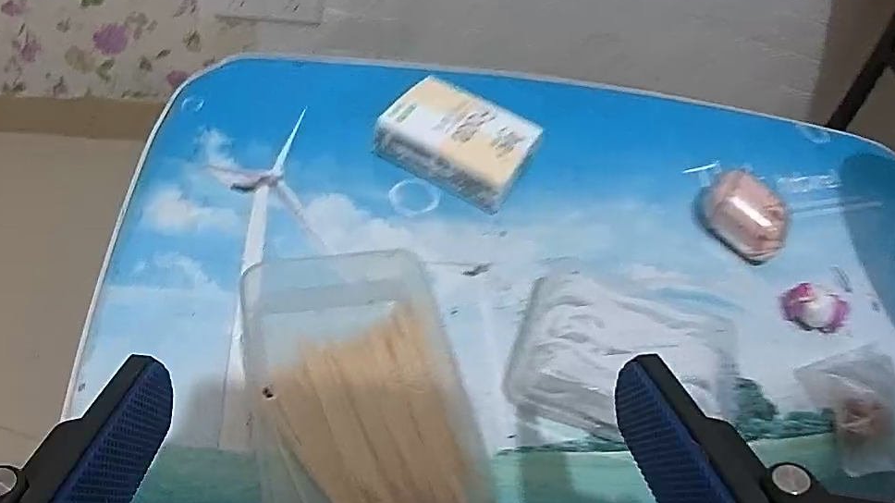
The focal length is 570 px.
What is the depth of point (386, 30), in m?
0.859
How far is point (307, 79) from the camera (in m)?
0.297
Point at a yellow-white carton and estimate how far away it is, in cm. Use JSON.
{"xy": [458, 142], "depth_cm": 23.9}
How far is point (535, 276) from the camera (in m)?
0.222
